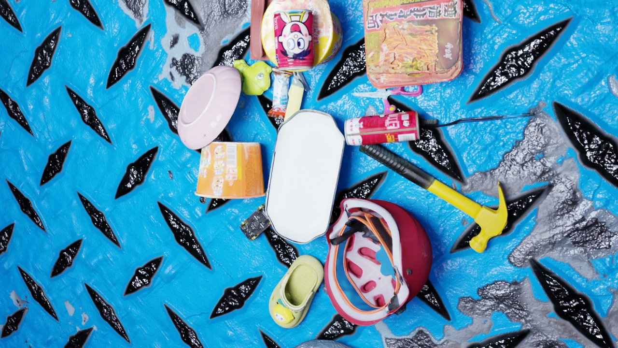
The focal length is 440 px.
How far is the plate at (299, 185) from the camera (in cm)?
88.5
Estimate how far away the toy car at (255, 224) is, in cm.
99.2
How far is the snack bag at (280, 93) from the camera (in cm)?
91.2
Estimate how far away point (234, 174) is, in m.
0.877
